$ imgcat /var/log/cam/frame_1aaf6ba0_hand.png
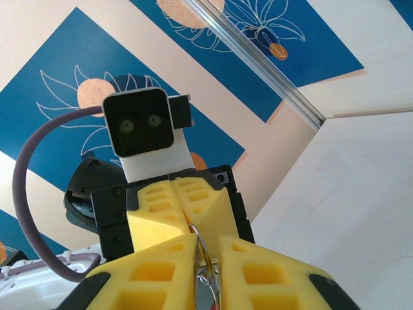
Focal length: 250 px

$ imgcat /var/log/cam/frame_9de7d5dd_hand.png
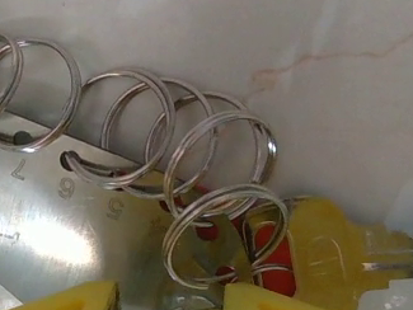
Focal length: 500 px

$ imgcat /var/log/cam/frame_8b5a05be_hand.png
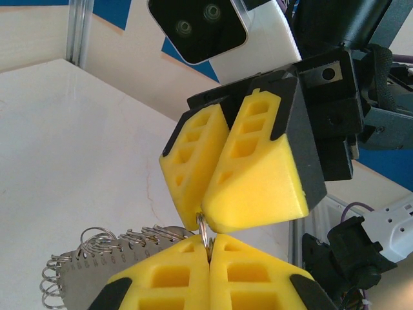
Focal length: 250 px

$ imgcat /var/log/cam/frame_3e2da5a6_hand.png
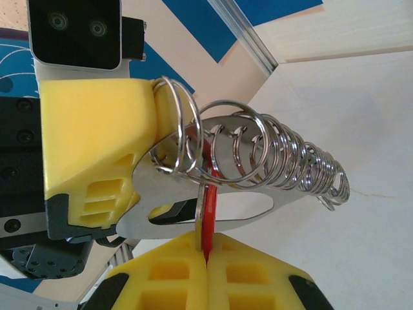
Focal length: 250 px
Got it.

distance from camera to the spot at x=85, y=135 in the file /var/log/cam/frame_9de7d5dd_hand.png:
10 centimeters
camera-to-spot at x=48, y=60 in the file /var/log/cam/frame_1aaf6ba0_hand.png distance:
65 centimeters
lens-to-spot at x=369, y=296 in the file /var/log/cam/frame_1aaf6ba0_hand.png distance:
38 centimeters
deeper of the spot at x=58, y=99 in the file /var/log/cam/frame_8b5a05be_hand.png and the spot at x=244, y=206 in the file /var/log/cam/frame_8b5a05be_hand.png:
The spot at x=58, y=99 in the file /var/log/cam/frame_8b5a05be_hand.png
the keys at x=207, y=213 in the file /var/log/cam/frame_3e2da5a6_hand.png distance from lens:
8 centimeters
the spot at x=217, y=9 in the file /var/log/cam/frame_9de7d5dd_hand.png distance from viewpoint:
9 centimeters
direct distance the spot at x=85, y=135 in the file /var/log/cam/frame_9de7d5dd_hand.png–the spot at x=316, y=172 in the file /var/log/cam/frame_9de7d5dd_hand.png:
5 centimeters
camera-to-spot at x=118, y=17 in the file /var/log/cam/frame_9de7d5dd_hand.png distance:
9 centimeters
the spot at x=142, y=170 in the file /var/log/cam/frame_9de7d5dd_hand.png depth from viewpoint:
10 centimeters
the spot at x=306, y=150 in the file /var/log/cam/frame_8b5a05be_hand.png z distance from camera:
11 centimeters
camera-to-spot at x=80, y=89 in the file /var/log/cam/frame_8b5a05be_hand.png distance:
61 centimeters
